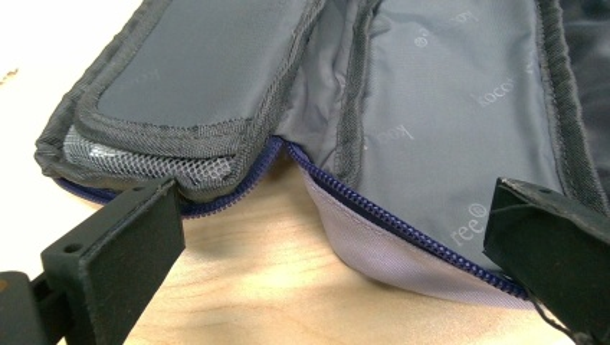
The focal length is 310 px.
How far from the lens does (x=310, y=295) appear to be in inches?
4.61

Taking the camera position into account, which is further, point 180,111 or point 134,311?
point 180,111

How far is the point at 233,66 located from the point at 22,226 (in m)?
0.105

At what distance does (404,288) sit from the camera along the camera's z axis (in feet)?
0.386

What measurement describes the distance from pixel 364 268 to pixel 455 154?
0.268 feet

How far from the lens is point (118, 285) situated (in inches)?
2.45

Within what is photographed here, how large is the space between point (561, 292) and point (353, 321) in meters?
0.066

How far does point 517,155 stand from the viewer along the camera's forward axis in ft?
0.512

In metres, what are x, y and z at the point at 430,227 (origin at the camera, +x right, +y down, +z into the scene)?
(0.052, 0.023, 0.128)

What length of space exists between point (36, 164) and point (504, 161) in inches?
8.54

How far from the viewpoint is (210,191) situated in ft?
0.323

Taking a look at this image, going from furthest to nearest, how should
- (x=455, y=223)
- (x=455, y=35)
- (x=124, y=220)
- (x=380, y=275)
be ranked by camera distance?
(x=455, y=35) > (x=455, y=223) > (x=380, y=275) > (x=124, y=220)

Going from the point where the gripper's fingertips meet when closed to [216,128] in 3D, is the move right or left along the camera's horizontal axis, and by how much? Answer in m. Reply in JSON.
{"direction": "left", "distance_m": 0.042}

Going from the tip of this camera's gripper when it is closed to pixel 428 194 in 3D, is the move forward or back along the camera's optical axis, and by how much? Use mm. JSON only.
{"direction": "forward", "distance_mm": 28}

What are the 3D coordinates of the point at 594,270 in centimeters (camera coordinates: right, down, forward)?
(5.9, 2.0, 6.2)

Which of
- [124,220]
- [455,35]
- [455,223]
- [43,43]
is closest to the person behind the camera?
[124,220]

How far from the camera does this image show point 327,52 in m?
0.170

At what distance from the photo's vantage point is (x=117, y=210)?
0.226 feet

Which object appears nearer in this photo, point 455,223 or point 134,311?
point 134,311

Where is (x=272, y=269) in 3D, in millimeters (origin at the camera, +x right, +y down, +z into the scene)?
(-12, 38, 121)

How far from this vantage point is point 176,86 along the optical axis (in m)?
0.127

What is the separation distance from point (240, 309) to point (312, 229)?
41 mm

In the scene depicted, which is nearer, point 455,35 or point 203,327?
point 203,327

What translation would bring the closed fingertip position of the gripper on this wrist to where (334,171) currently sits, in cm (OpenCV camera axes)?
(0.3, -0.7, 2.1)

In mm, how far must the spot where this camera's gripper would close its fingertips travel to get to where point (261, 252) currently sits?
39

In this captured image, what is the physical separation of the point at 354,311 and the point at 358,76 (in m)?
0.118

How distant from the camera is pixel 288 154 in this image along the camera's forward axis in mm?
137
